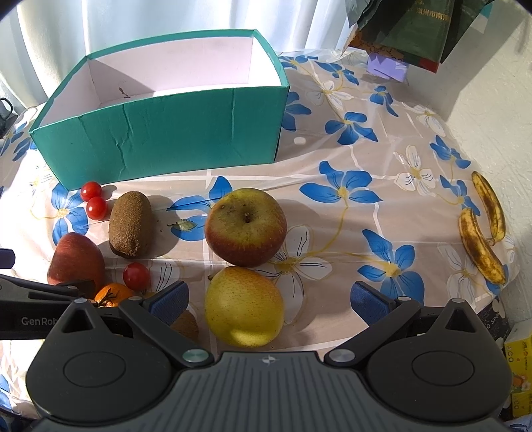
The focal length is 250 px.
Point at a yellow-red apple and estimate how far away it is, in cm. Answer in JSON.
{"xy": [246, 227], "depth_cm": 19.4}
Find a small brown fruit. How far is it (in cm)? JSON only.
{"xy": [186, 326], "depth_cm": 17.7}
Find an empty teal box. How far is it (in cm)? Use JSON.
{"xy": [159, 139], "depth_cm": 22.6}
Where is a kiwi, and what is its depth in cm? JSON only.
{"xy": [129, 223], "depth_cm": 20.1}
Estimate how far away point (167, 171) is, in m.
0.27
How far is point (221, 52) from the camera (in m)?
0.32
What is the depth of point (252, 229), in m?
0.19
